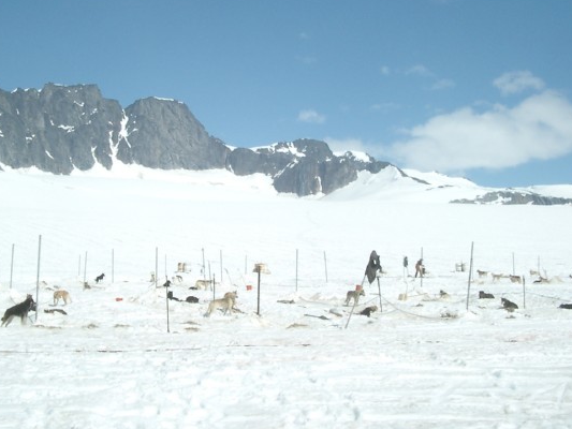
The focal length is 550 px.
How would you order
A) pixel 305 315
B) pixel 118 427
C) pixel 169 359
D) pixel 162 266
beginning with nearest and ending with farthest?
pixel 118 427 < pixel 169 359 < pixel 305 315 < pixel 162 266

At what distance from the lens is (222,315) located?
46.6ft

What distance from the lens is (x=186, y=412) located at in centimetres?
557

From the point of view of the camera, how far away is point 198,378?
6935mm

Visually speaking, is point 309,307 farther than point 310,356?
Yes

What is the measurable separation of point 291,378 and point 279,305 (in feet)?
31.1

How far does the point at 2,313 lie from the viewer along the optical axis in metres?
13.9

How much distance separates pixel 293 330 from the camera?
39.5 feet

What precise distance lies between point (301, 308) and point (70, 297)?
22.6 ft

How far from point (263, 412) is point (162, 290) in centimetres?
1364

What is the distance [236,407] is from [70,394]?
200 cm

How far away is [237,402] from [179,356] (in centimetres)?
289

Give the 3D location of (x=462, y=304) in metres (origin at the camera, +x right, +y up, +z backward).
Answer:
(5.06, -2.60, -16.38)

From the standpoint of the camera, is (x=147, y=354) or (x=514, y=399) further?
(x=147, y=354)

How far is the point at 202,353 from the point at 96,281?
14.2 m

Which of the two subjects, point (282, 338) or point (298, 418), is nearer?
point (298, 418)

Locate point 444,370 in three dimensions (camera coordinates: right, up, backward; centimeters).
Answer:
(207, -205, -742)

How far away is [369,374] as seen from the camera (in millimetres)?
7177

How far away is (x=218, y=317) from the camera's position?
13.9m

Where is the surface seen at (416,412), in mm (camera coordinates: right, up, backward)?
(1300, -1988, -5654)

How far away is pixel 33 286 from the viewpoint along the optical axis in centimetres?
1944

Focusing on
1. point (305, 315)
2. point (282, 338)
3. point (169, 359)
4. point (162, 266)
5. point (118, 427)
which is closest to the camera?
point (118, 427)

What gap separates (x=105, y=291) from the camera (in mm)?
18742
